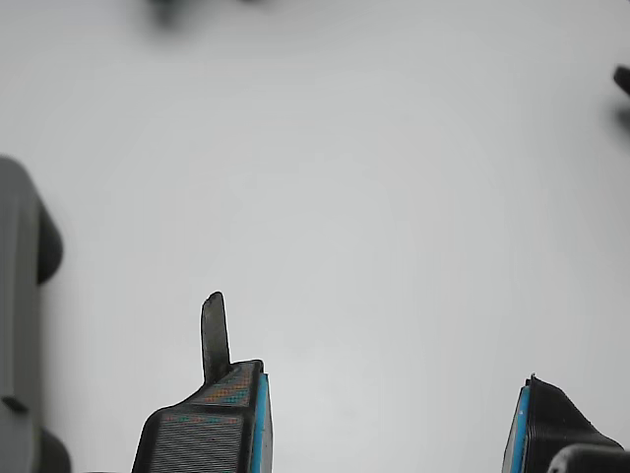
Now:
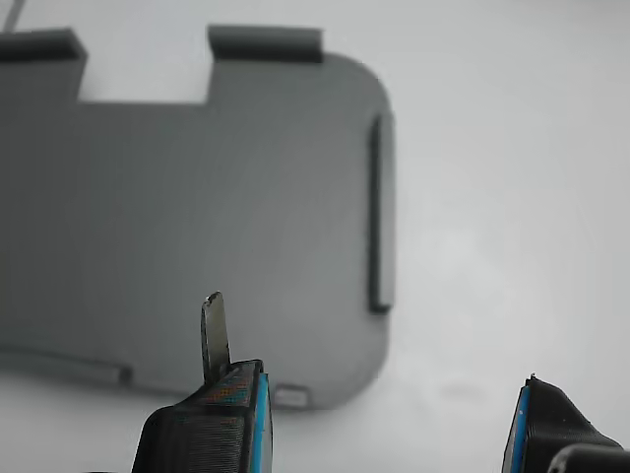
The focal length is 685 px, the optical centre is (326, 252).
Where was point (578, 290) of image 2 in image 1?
[293, 338]
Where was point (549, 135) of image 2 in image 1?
[242, 185]
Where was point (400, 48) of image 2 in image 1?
[86, 142]
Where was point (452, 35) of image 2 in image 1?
[137, 115]
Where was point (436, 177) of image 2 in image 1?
[122, 257]
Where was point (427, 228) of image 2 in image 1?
[117, 309]
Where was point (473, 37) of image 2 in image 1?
[159, 111]
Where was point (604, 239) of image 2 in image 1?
[320, 277]
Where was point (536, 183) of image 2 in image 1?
[230, 238]
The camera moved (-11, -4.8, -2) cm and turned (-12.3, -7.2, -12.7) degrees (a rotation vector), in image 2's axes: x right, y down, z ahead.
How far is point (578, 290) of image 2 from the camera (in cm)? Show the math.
Match in image 1: (293, 338)
Lens distortion: too large to triangulate
Depth ≈ 33.8 cm
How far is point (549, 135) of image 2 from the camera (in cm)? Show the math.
Match in image 1: (242, 185)
Lens distortion: too large to triangulate
Depth ≈ 36.2 cm
